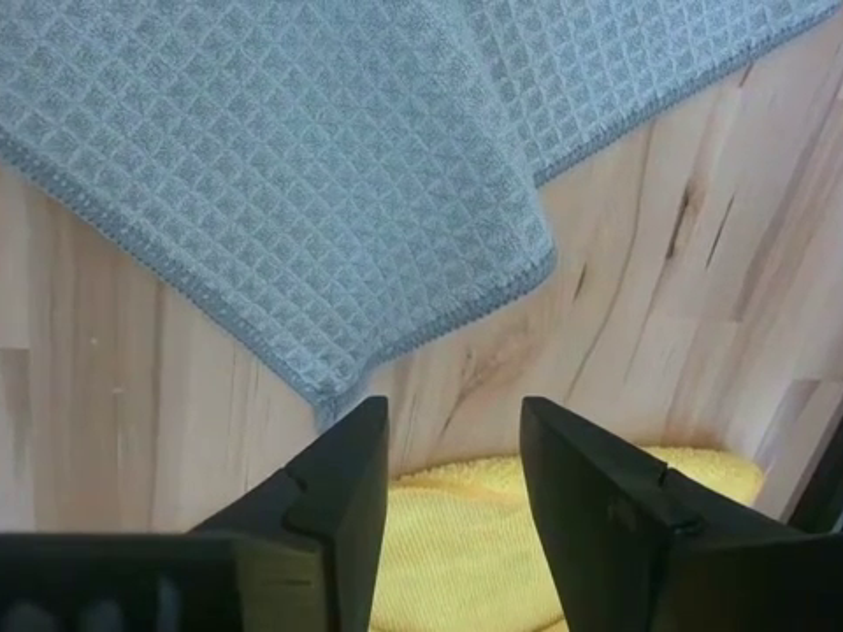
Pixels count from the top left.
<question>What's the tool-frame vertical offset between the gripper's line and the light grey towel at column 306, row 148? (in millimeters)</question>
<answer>45 mm up</answer>
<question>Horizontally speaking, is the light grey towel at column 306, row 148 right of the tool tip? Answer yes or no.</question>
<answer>no</answer>
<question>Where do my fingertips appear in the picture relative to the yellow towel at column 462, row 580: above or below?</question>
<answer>above</answer>
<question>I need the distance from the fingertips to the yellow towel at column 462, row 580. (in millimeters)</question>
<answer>165 mm</answer>
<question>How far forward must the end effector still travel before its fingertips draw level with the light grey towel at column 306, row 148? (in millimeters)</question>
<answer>70 mm</answer>
